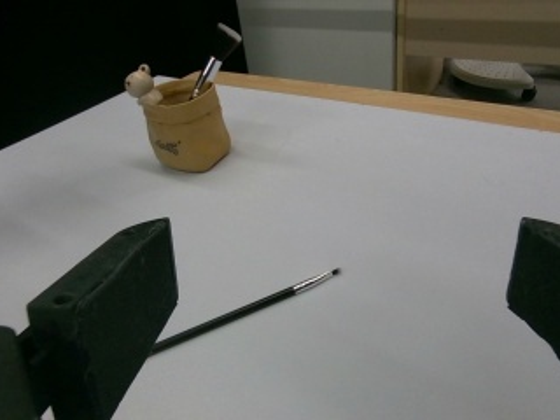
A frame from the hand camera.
1. Verify: the point at (349, 95) has smaller depth from the camera than the point at (100, 343).
Nope
2. How much larger is the depth of the point at (268, 41) than that of the point at (557, 172)?
134.2 cm
3. 80 cm — is the point at (434, 37) closer than that to the camera?
Nope
